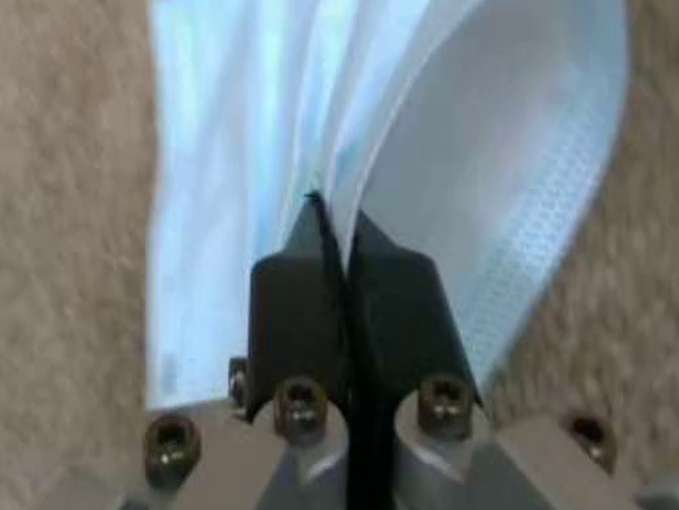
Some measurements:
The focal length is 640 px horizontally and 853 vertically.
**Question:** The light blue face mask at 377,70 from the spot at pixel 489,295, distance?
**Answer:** 54 millimeters

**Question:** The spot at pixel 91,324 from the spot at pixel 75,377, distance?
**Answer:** 18 millimeters

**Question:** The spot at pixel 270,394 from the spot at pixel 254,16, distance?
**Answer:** 105 millimeters

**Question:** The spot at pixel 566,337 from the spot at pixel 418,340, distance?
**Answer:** 62 millimeters

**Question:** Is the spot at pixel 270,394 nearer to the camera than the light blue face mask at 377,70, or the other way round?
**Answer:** the spot at pixel 270,394

